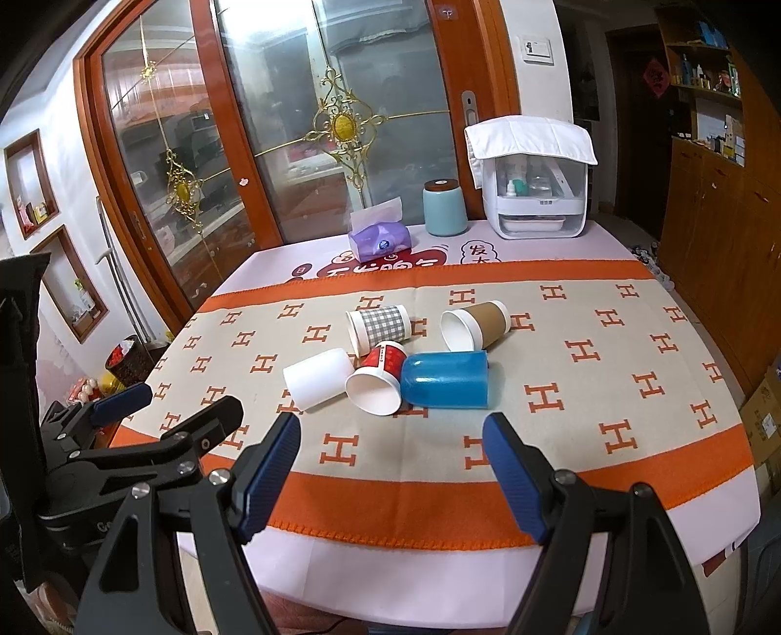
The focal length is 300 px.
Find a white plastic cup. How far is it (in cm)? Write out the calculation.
Position in the image: (318, 378)
Edges: (289, 391), (353, 364)
Apparent size = √((353 - 289)² + (391 - 364)²) = 69 px
True size ≈ 9.1 cm
Depth = focal length · true size / apparent size = 300 · 9.1 / 69 = 39.6 cm
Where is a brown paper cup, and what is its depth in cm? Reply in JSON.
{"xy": [476, 327], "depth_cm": 37.4}
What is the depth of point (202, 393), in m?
0.455
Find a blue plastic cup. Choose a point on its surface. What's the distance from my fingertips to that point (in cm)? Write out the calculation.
Where the fingertips would meet: at (394, 418), depth ≈ 12.9 cm
Blue plastic cup: at (435, 380), depth ≈ 33.6 cm
Forward = object depth - fingertip depth = 33.6 - 12.9 = 20.7 cm
Right of the fingertips ≈ 4.9 cm
Down from the fingertips ≈ 1.4 cm
Total distance = √(forward² + right² + down²) = √(20.7² + 4.9² + 1.4²) = 21.3 cm
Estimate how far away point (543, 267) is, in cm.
54.8
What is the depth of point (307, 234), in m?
0.920
